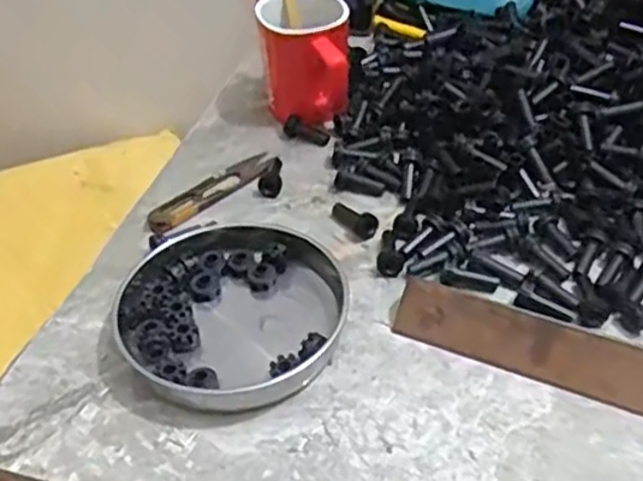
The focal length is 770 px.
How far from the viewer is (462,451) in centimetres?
42.0

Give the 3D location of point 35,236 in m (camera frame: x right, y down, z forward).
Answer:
(-0.357, -0.005, 0.975)

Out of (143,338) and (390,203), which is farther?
(390,203)

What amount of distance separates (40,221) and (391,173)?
566mm

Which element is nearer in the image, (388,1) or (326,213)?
(326,213)

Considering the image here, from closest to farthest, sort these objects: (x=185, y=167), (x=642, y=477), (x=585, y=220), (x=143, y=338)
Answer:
1. (x=642, y=477)
2. (x=143, y=338)
3. (x=585, y=220)
4. (x=185, y=167)

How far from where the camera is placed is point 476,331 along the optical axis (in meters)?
0.465

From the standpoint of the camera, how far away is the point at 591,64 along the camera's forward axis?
649 mm

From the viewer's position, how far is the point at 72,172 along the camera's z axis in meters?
1.011

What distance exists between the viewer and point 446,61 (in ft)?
2.220

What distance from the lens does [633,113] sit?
0.597 meters

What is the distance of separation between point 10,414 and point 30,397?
1.5 cm

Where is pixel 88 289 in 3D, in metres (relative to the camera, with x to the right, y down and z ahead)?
(-0.159, 0.033, 0.530)

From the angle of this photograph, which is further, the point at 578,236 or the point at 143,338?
the point at 578,236

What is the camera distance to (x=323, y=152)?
2.083ft

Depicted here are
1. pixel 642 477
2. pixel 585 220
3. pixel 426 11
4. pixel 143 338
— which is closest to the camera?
pixel 642 477

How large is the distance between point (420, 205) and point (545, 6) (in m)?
0.283

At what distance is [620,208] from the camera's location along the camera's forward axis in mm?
553

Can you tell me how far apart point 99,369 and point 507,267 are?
27.5cm

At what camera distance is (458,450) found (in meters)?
0.420

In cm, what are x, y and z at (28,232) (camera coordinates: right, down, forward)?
(-36.7, -1.0, 97.7)

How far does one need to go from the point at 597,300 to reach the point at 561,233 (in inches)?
2.61

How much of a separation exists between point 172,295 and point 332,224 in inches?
5.20
